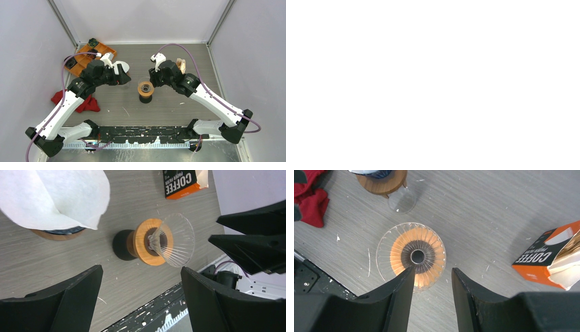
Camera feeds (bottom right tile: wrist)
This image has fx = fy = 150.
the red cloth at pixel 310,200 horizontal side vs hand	left
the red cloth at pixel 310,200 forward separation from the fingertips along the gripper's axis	28 cm
